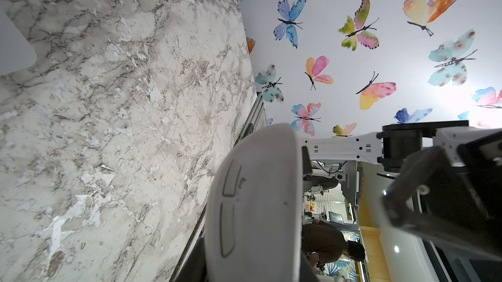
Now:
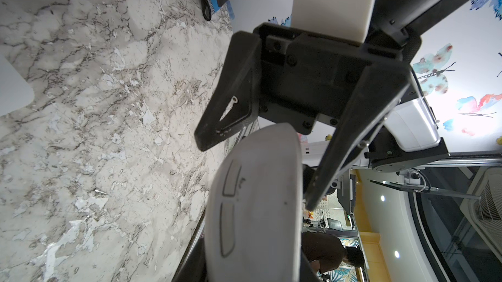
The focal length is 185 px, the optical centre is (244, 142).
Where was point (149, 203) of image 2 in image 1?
[156, 183]
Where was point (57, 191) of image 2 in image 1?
[62, 163]
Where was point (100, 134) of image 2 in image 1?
[106, 108]
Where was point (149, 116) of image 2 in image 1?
[156, 93]
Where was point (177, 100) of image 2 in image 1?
[185, 79]
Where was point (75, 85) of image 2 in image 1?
[80, 52]
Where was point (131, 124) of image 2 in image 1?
[138, 99]
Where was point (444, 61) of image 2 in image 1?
[464, 49]
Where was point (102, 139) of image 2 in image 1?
[109, 113]
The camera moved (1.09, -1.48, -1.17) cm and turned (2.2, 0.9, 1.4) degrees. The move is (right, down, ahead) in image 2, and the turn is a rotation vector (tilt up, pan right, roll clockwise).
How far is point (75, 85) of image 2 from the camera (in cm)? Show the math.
Match in image 1: (80, 52)
Lens distortion: small, but non-square pixels can throw off triangulation
Depth by eye: about 18.5 cm
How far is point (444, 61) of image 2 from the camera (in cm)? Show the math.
Match in image 1: (464, 49)
Lens distortion: small, but non-square pixels can throw off triangulation
Depth by eye: about 58.4 cm
